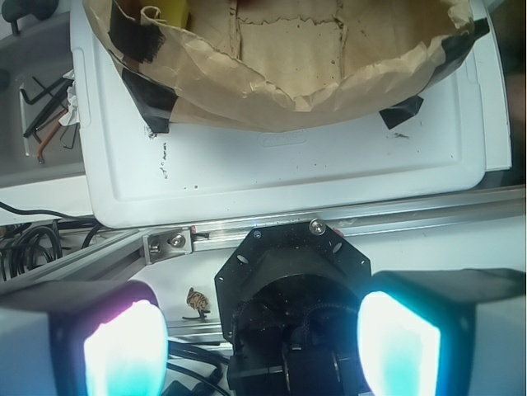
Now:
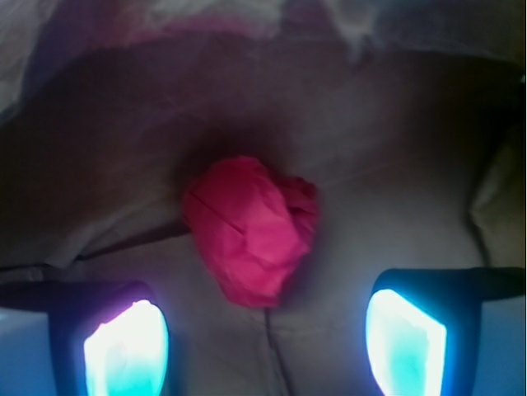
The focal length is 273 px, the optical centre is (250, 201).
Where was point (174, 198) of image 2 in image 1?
out of view
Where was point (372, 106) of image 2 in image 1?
out of view
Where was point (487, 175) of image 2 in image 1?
out of view
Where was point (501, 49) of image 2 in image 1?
out of view
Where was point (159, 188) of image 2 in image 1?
out of view
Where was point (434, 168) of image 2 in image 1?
out of view
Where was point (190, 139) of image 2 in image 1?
out of view
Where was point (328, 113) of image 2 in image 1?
out of view
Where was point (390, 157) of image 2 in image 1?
out of view
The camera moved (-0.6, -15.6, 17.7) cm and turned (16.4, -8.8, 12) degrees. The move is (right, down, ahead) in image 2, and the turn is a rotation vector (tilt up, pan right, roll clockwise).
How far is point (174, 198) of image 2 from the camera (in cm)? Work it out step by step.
In image 1: out of view, so can't triangulate
Depth ≈ 12.3 cm
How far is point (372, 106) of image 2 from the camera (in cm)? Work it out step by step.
In image 1: out of view, so can't triangulate
Depth ≈ 11.1 cm
